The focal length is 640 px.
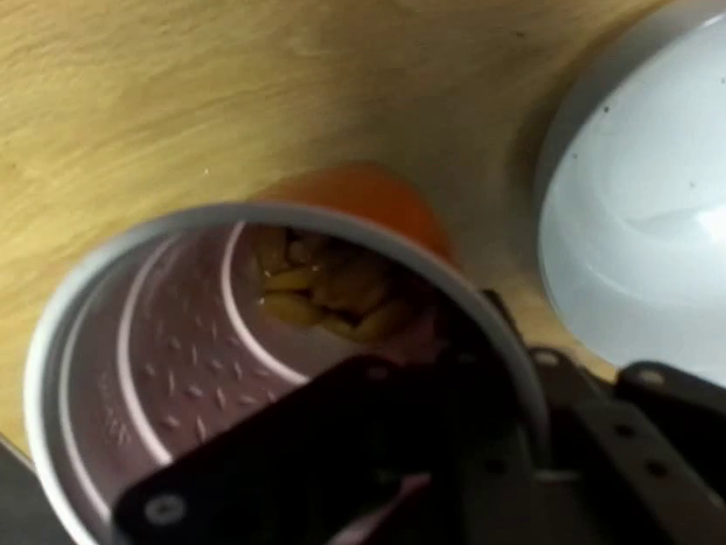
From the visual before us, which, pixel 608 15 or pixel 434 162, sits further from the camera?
pixel 434 162

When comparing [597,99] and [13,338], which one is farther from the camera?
[13,338]

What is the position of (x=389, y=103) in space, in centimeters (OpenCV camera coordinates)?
(1.1, -7.4, 28.1)

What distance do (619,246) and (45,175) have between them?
0.278 metres

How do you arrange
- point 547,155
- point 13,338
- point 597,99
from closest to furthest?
1. point 597,99
2. point 547,155
3. point 13,338

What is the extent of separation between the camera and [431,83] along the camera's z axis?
0.275 m

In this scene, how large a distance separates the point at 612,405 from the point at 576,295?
0.195m

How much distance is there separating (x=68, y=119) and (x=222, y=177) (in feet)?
0.241

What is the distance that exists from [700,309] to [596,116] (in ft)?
0.438

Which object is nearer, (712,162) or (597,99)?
(597,99)

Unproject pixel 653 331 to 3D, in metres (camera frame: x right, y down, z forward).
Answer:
(0.135, 0.028, 0.305)

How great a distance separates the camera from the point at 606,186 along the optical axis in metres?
0.297

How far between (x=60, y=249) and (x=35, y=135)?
6.4cm

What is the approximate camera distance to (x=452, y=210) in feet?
1.019

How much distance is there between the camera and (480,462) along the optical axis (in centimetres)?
9.0

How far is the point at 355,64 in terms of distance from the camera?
0.271 meters

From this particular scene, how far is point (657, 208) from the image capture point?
0.995ft

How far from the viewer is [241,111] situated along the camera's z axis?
284 millimetres

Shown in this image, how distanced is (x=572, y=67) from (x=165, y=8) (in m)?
0.169

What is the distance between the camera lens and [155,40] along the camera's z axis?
267 millimetres

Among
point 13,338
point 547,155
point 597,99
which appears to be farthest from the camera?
point 13,338

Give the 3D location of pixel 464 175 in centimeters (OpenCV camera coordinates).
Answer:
(4.7, -4.5, 29.9)

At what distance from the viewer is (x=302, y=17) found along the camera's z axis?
26.0 centimetres
